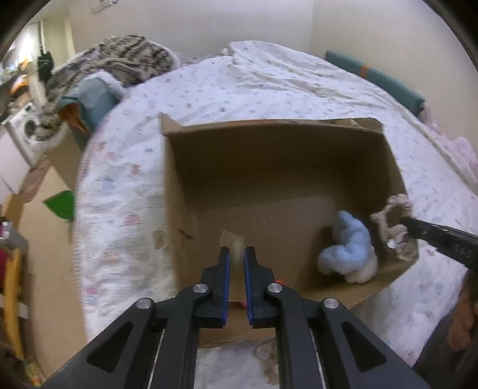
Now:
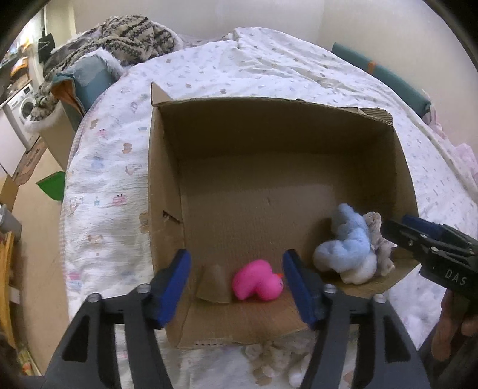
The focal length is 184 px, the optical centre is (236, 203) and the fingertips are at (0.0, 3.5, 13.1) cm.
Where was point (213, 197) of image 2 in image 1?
[220, 214]
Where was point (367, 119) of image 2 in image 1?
[360, 132]
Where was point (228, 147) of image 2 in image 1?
[230, 168]
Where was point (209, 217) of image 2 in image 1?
[217, 232]
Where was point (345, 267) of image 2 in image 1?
[349, 269]
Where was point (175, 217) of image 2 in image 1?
[189, 234]
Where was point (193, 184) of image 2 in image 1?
[200, 203]
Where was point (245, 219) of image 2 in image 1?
[251, 232]
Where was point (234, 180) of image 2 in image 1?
[239, 197]
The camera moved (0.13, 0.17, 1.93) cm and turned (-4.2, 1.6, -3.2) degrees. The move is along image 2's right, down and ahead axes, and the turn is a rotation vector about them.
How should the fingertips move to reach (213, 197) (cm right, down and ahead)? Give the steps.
Match in image 1: (220, 214)
Lens distortion: small
Without the rotation = (220, 214) rotated by (4.2, -1.6, 3.2) degrees = (215, 199)
Parallax in x = 215 - 213 = 2 px, too small to triangulate
Depth by eye: about 21.5 cm
Right of the camera = (x - centre x) * depth / focal length = (213 - 236) * 21.5 / 184 = -2.7 cm
Down from the camera = (y - centre y) * depth / focal length = (197 - 203) * 21.5 / 184 = -0.7 cm
From the fingertips = (right, down, depth) - fingertips = (-2.7, -0.7, 21.5) - (0.0, 3.5, 13.1) = (-2.7, -4.2, 8.4) cm
Between the fingers? no
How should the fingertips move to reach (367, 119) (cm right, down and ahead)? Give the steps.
Match in image 1: (360, 132)
Lens distortion: too large to triangulate
Depth by eye: about 15.5 cm
Right of the camera: about 14.9 cm
Down from the camera: about -9.5 cm
From the fingertips = (right, down, depth) - fingertips = (14.9, -9.5, 15.5) - (0.0, 3.5, 13.1) = (14.9, -13.0, 2.4) cm
Between the fingers? no
